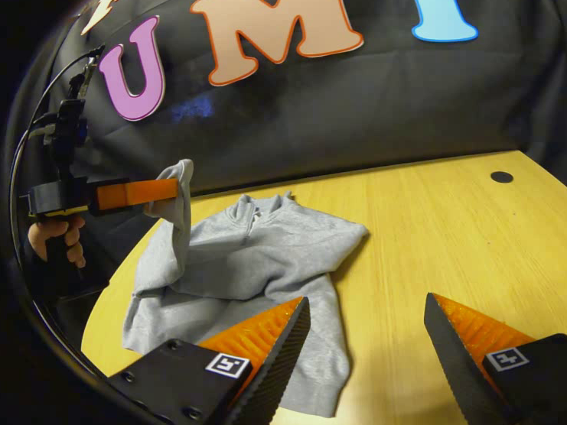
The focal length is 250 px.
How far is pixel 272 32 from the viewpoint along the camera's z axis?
0.420m

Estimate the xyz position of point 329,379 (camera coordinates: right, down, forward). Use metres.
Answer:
(0.030, 0.211, 0.211)

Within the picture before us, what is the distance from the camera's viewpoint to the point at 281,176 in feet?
2.273

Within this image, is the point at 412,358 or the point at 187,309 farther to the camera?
the point at 187,309

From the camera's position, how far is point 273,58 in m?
0.464

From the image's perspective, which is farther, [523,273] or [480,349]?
[523,273]

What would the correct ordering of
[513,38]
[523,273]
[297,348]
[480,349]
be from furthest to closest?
[513,38] > [523,273] > [297,348] > [480,349]

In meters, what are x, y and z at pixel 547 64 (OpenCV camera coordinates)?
(0.665, -0.474, 0.236)

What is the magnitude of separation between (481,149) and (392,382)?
0.662 meters

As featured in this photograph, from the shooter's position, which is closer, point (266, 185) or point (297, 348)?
point (297, 348)

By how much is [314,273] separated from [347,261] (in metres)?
0.082

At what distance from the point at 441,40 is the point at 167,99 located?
717 millimetres

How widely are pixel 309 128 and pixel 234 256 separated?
1.261 feet

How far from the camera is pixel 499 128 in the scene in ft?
1.398

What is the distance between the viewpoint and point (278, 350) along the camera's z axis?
9.6cm

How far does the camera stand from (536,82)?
0.291 metres

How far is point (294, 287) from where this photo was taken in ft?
1.094

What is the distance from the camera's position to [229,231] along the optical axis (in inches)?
22.28

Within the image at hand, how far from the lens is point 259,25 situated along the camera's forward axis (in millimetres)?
411

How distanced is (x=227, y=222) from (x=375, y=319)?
0.415 metres

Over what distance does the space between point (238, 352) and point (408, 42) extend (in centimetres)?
64.0

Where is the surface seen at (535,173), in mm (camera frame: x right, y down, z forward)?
(568, -96, 335)

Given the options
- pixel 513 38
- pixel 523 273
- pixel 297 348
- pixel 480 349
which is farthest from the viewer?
pixel 513 38
